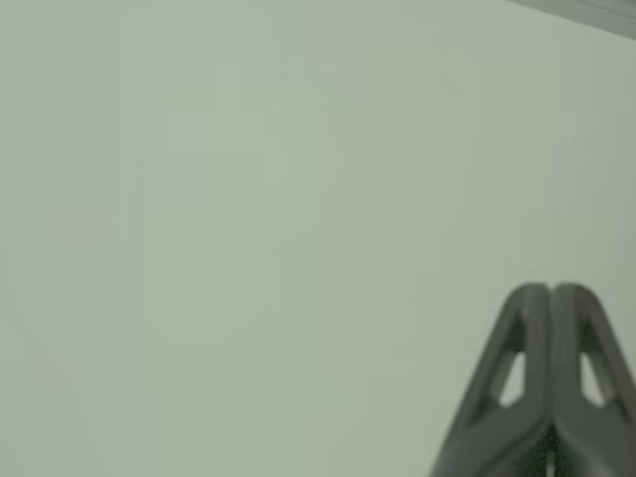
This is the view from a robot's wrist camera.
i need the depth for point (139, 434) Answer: 1111 mm.
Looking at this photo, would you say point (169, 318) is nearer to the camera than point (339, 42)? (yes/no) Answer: no
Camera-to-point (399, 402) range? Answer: It's roughly 967 mm from the lens.
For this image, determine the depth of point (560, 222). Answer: It's about 752 mm away.
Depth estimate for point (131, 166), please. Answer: About 850 mm from the camera.
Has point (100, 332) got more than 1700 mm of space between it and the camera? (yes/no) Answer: no
